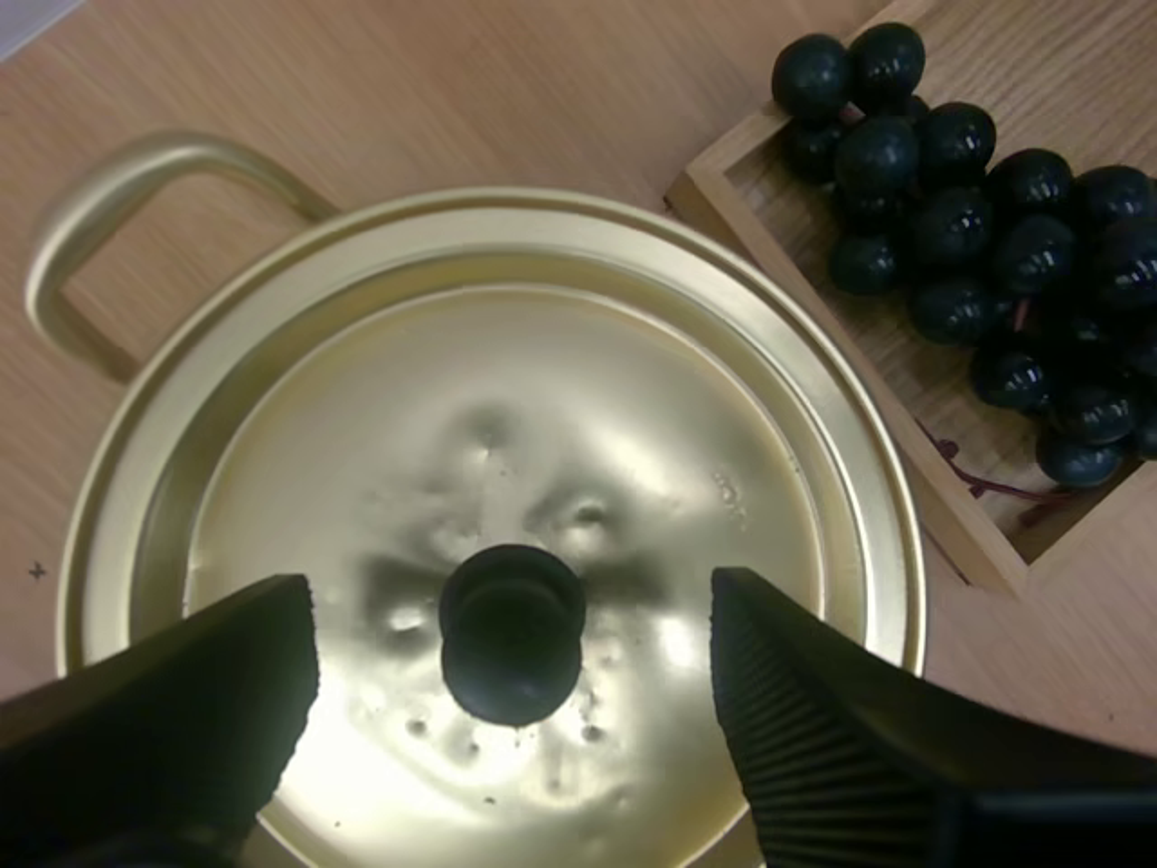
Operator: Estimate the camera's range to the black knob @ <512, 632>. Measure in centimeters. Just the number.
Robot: 11.3
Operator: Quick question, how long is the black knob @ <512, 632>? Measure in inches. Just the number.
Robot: 1.3
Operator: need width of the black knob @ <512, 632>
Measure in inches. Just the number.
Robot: 0.9
